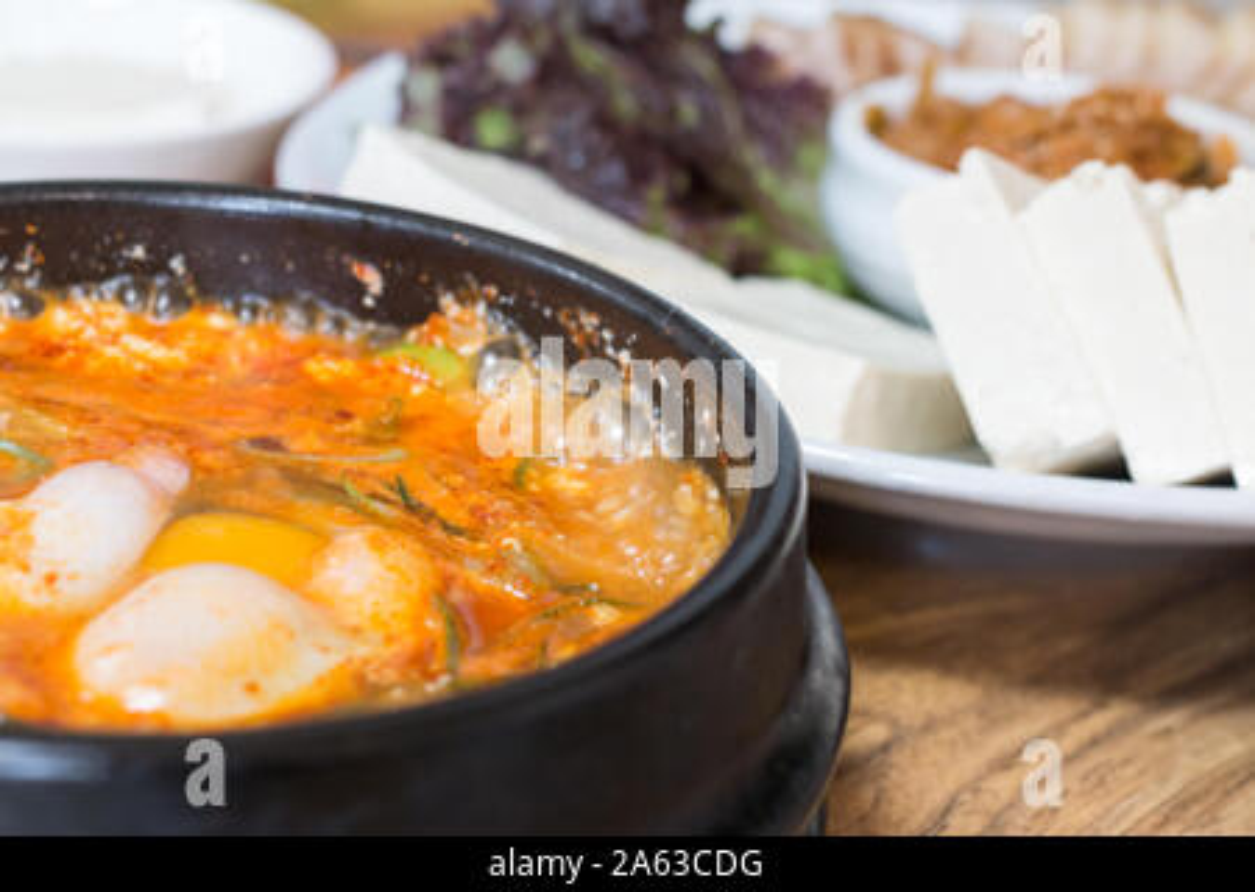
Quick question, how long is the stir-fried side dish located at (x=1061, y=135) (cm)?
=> Roughly 9.0 cm
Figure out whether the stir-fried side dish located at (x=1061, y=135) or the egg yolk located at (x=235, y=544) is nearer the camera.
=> The egg yolk
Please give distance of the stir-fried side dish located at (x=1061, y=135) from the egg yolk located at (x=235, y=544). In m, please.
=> Roughly 0.283 m
